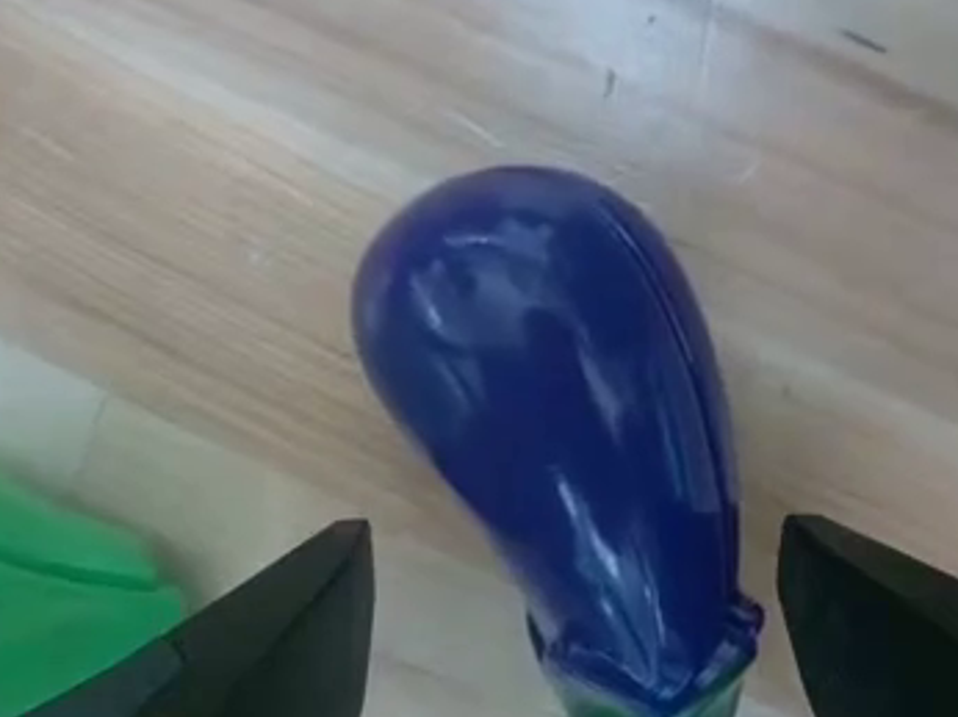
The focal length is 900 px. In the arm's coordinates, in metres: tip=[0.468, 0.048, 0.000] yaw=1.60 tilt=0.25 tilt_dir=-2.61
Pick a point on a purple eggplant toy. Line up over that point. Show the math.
Purple eggplant toy: at (530, 325)
Going straight down, the gripper lands at: (579, 549)
Error right in the picture ≈ -0.004 m
Error up in the picture ≈ 0.028 m
Picture right, in the arm's axes = (cos(yaw), sin(yaw)) = (cos(1.60), sin(1.60)) = (-0.029, 1.000)
Picture up, in the arm's axes = (-sin(yaw), cos(yaw)) = (-1.000, -0.029)
Move = error right × picture right + error up × picture up = -0.004 × (-0.029, 1.000) + 0.028 × (-1.000, -0.029) = (-0.028, -0.005) m
Goal = tip + move = (0.468, 0.048) + (-0.028, -0.005) = (0.440, 0.043) m
Length of the move = √((-0.028)² + (-0.005)²) = 0.028 m
Lined up before the move (within 0.02 m)? 0.028 ≥ 0.02, so no
